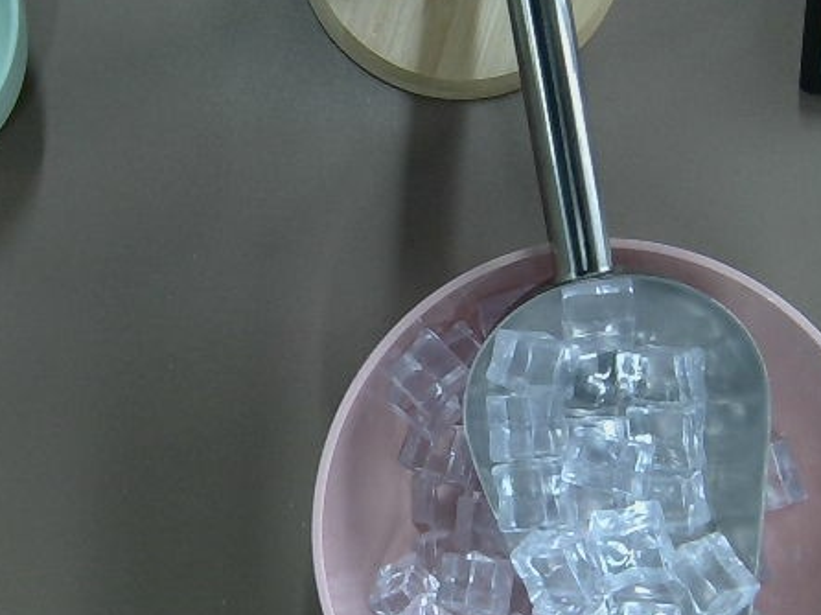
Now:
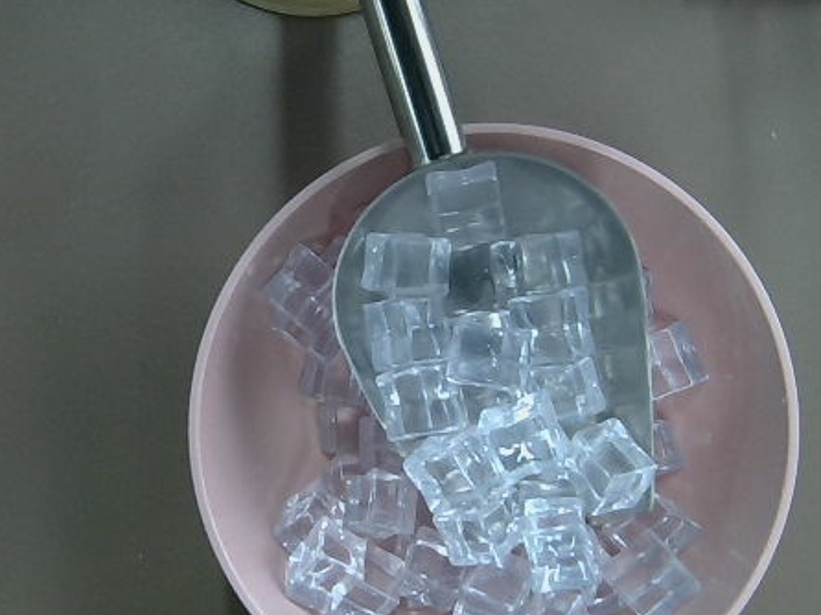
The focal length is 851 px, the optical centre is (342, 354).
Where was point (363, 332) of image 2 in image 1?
[484, 421]
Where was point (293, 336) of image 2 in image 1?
[405, 411]
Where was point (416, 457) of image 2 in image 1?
[523, 550]
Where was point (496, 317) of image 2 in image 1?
[614, 423]
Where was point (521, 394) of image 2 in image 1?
[633, 501]
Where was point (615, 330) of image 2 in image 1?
[732, 448]
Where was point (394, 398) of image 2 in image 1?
[507, 489]
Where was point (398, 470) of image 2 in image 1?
[495, 555]
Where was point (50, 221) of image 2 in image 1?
[171, 269]
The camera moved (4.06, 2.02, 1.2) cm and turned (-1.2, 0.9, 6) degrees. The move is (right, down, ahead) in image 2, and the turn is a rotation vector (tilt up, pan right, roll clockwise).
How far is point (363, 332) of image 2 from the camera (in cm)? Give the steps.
In image 1: (484, 421)
Lens distortion: small
Corrected for the turn = (484, 421) rotated by (1.2, -0.9, -6) degrees = (475, 389)
Disparity in x = 475 - 363 = 112 px
Pixels from centre = 475 - 342 = 133 px
Depth = (focal length * move right - pixels from centre * move ahead) / disparity = (851 * 4.06 - 133 * 1.2) / 112 = (3455.06 - 159.6) / 112 = 3295.46 / 112 = 29.4 cm
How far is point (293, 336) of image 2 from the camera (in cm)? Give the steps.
In image 1: (405, 411)
Lens distortion: small
Corrected for the turn = (405, 411) rotated by (1.2, -0.9, -6) degrees = (396, 387)
Disparity in x = 396 - 293 = 103 px
Pixels from centre = 396 - 342 = 54 px
Depth = (focal length * move right - pixels from centre * move ahead) / disparity = (851 * 4.06 - 54 * 1.2) / 103 = (3455.06 - 64.8) / 103 = 3390.26 / 103 = 32.9 cm
